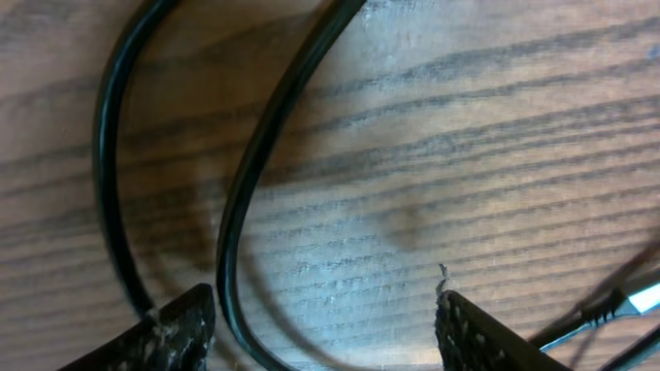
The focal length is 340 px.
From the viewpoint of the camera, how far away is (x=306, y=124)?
0.301ft

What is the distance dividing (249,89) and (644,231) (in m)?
0.141

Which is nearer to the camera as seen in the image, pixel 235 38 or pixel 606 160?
pixel 235 38

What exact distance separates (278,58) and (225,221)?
0.048 metres

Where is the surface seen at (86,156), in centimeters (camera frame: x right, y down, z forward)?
(-6.6, -0.8, 8.9)

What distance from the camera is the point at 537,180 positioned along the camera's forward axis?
105 mm

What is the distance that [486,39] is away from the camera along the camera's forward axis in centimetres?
8.8

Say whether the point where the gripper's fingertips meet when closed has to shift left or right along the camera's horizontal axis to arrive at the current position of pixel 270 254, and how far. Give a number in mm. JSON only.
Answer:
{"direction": "left", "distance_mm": 18}

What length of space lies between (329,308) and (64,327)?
0.286 ft

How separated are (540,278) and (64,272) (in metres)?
0.159

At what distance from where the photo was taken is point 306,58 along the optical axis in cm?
8.5

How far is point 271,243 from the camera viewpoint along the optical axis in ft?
0.342

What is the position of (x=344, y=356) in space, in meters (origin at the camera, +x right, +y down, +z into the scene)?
(0.005, 0.063, 0.125)

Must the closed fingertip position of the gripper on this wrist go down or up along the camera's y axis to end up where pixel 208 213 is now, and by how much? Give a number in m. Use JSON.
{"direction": "up", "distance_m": 0.026}

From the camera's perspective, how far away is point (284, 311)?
11.4 cm

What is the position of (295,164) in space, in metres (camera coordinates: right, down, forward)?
(-0.010, -0.006, 0.096)

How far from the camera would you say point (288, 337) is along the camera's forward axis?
11.9cm

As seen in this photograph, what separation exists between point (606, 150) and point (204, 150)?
0.121 metres

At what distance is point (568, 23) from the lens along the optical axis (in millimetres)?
88

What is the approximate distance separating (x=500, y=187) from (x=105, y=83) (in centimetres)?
11.4

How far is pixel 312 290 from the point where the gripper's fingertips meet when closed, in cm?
1.8

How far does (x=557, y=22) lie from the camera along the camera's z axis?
8.8cm

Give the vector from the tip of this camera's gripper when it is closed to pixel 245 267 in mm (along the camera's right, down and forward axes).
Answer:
(-26, -8, 11)

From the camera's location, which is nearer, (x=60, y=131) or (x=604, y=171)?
(x=60, y=131)

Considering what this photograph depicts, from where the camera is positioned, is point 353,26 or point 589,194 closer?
point 353,26
